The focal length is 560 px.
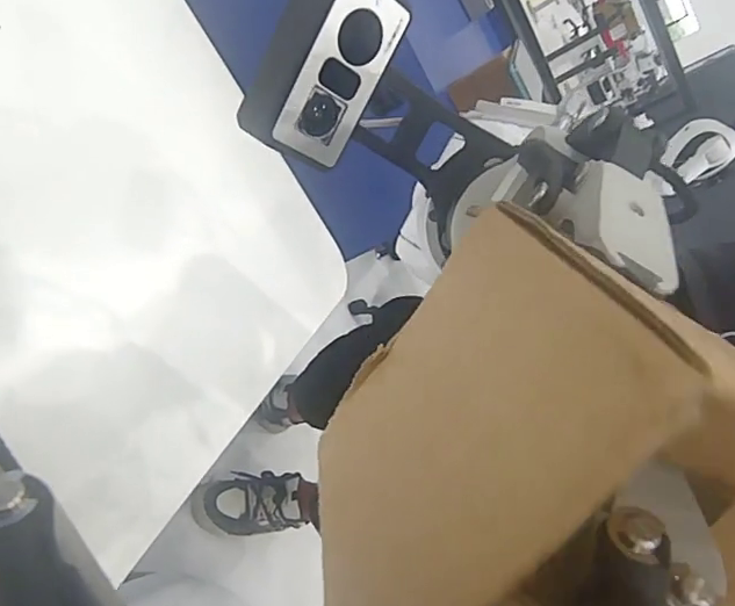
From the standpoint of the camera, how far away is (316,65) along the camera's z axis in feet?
0.638

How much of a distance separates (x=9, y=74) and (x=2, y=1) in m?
0.064

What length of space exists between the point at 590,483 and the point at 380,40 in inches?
7.03

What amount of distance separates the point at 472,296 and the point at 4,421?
29.6 cm

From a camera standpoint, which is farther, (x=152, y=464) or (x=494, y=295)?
(x=152, y=464)

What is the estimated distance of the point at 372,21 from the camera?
198 mm

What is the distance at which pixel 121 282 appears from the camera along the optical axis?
392 millimetres

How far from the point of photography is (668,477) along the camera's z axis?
9.6 cm

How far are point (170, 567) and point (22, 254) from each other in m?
0.924

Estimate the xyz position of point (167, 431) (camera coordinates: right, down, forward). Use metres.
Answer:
(-0.142, 0.091, 0.380)

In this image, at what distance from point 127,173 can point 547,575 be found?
1.454ft

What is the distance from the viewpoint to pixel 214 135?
539mm

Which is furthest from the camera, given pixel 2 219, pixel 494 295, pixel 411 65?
pixel 411 65

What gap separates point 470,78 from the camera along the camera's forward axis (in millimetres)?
735

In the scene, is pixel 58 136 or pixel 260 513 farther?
pixel 260 513

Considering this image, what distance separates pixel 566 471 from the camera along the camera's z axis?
0.225 feet

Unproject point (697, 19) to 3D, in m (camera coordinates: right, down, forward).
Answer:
(3.481, -2.995, 6.147)

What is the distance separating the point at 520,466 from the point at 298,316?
48.2 cm

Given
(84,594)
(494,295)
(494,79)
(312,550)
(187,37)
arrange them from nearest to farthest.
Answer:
(84,594) < (494,295) < (187,37) < (494,79) < (312,550)

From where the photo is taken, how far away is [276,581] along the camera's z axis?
4.117ft

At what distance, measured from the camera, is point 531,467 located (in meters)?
0.075

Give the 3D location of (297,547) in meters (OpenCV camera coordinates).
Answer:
(-0.173, 0.611, 1.337)

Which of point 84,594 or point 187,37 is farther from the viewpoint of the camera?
point 187,37
